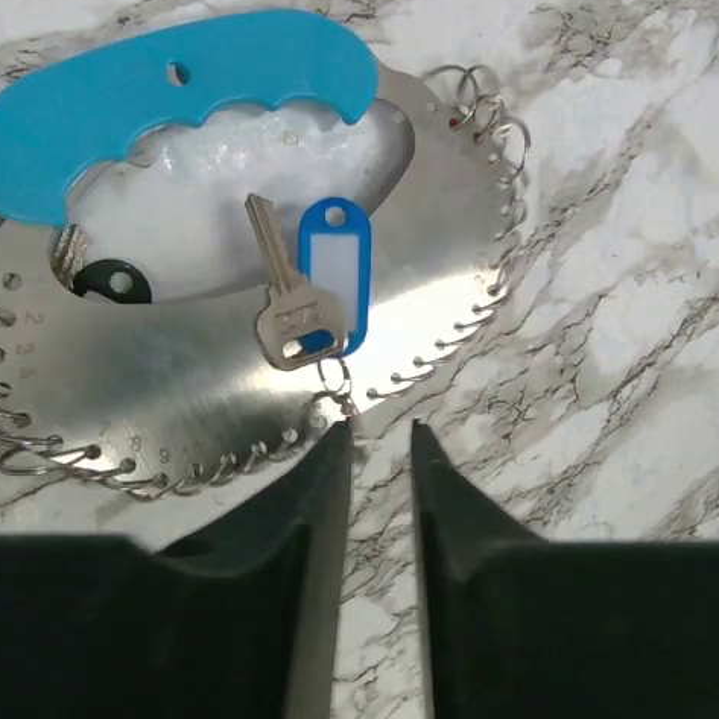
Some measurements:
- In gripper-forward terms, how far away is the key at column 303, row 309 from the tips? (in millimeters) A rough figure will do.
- Around 56 millimetres forward.
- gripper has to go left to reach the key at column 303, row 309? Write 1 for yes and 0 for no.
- 1
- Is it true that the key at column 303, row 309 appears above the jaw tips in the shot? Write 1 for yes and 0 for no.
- 1.
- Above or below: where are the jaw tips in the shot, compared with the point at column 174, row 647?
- The jaw tips appear above the point at column 174, row 647 in the shot.
